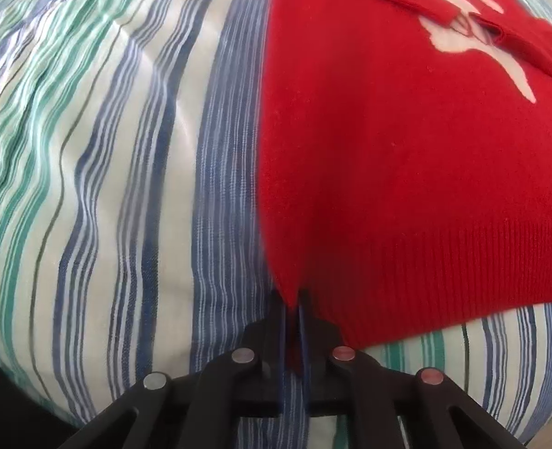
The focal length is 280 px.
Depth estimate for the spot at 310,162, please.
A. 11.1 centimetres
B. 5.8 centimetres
A.

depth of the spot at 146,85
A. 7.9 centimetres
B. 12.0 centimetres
B.

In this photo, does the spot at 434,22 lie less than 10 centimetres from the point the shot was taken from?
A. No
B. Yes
A.

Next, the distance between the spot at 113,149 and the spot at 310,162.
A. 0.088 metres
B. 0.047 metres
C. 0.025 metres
A.

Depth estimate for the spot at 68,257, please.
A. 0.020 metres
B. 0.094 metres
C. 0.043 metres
B.

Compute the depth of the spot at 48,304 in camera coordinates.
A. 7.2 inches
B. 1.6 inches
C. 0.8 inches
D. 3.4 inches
D.

